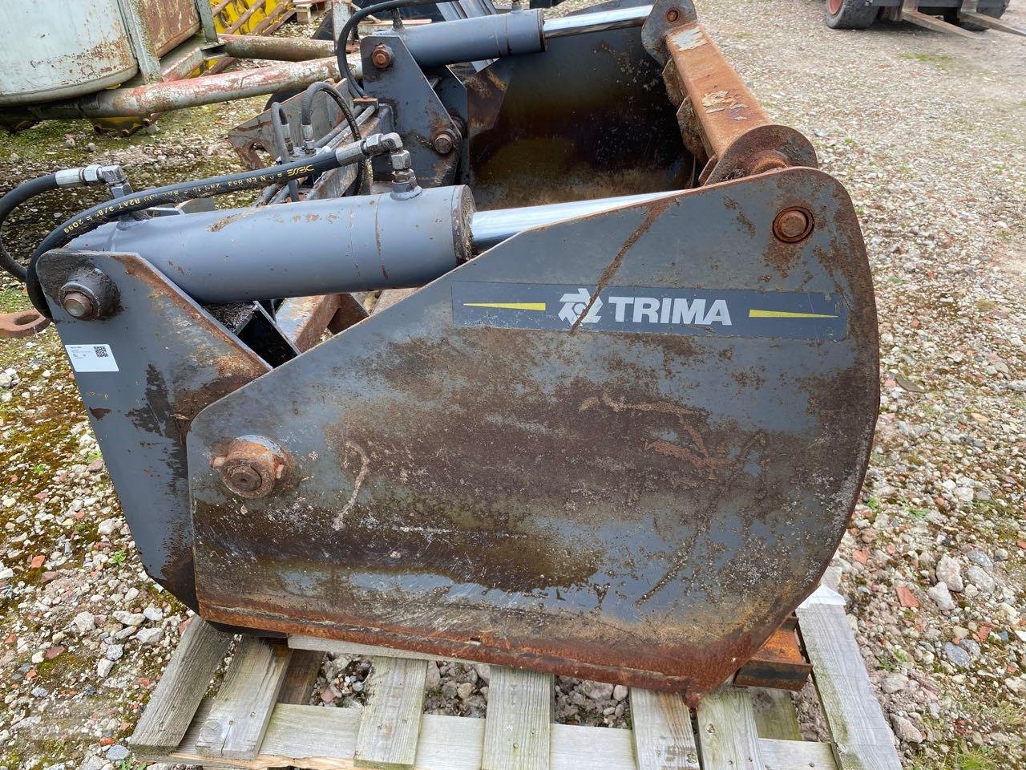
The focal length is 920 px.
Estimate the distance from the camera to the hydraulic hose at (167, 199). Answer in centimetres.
Approximately 105.8 cm.
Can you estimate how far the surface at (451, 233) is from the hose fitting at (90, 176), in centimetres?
Approximately 44.1 cm.
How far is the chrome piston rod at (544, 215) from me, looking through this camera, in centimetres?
Approximately 101.3 cm.
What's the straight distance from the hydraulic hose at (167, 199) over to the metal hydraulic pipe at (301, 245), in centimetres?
Approximately 18.1 cm.
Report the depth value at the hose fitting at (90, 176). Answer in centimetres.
Approximately 107.1 cm.
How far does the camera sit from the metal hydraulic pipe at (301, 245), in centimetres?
Approximately 101.5 cm.
